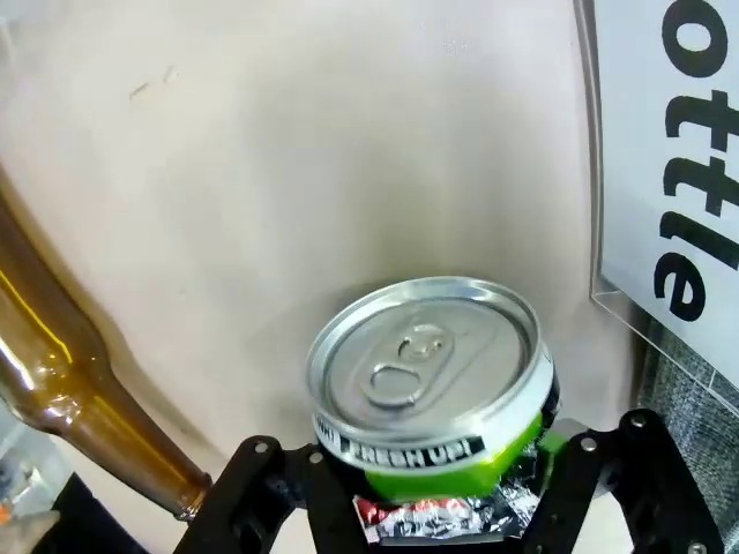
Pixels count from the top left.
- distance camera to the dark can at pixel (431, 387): 100 millimeters
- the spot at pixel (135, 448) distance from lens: 138 millimeters
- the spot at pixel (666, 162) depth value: 78 millimeters
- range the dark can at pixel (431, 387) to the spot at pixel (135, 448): 121 millimeters
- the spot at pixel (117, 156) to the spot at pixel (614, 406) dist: 213 millimeters
